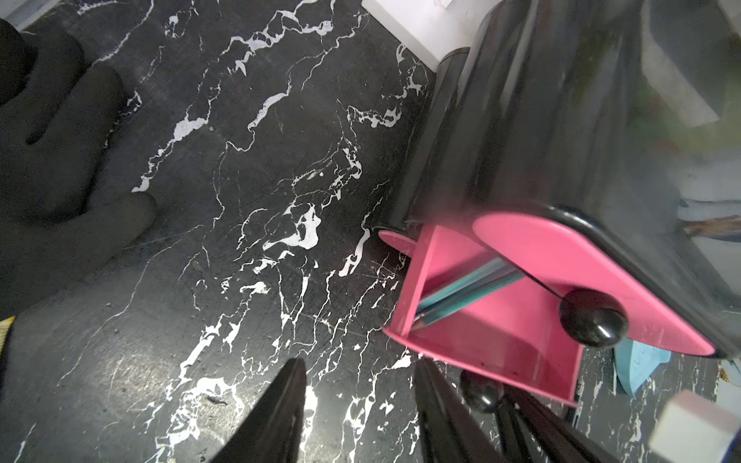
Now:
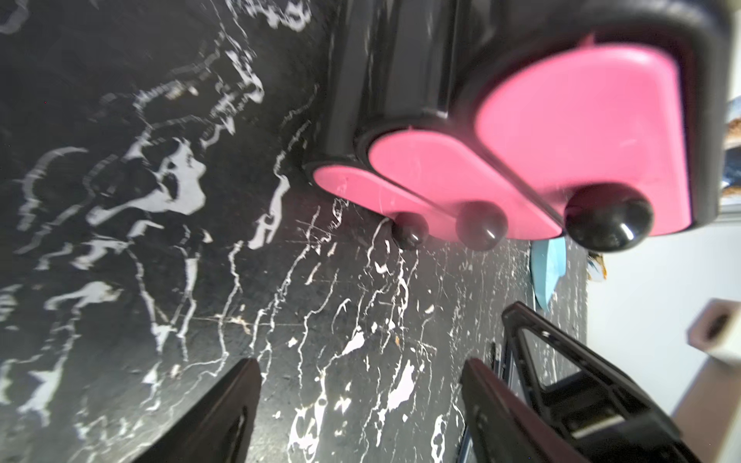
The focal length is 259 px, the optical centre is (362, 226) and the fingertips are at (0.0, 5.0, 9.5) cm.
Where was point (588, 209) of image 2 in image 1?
[574, 306]
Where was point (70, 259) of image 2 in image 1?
[252, 267]
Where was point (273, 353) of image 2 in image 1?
[343, 351]
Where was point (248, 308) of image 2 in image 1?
[332, 315]
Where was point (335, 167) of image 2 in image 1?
[393, 233]
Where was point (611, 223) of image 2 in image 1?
[594, 319]
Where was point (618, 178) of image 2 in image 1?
[600, 289]
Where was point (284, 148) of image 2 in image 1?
[370, 209]
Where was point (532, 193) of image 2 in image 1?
[539, 281]
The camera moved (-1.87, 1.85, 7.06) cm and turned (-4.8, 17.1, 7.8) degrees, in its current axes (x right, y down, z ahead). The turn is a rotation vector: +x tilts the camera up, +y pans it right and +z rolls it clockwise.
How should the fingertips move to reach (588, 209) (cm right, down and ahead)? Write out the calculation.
In image 1: (574, 306)
Lens distortion: small
Corrected for the turn = (574, 306) rotated by (4.8, -17.1, -7.8) degrees = (471, 252)
Parallax in x = 471 - 588 = -117 px
Pixels from centre = 471 - 362 = 109 px
Depth = (focal length * move right - pixels from centre * move ahead) / parallax = (259 * (-1.87) - 109 * 7.06) / (-117) = (-484.33 - 769.54) / (-117) = -1253.87 / (-117) = 10.7 cm
Right of the camera = (x - centre x) * depth / focal length = (588 - 362) * 10.7 / 259 = 9.3 cm
Down from the camera = (y - centre y) * depth / focal length = (209 - 226) * 10.7 / 259 = -0.7 cm
From the fingertips = (right, down, depth) - fingertips = (9.3, -0.7, 10.7) - (0.0, 5.0, 9.5) = (9.3, -5.7, 1.2) cm
Between the fingers? no
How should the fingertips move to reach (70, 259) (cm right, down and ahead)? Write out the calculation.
In image 1: (252, 267)
Lens distortion: small
Corrected for the turn = (252, 267) rotated by (4.8, -17.1, -7.8) degrees = (154, 274)
Parallax in x = 154 - 70 = 84 px
Pixels from centre = 154 - 362 = -208 px
Depth = (focal length * move right - pixels from centre * move ahead) / parallax = (259 * (-1.87) - (-208) * 7.06) / 84 = (-484.33 - (-1468.48)) / 84 = 984.15 / 84 = 11.7 cm
Right of the camera = (x - centre x) * depth / focal length = (70 - 362) * 11.7 / 259 = -13.2 cm
Down from the camera = (y - centre y) * depth / focal length = (259 - 226) * 11.7 / 259 = 1.5 cm
From the fingertips = (right, down, depth) - fingertips = (-13.2, 1.5, 11.7) - (0.0, 5.0, 9.5) = (-13.2, -3.5, 2.2) cm
Between the fingers? no
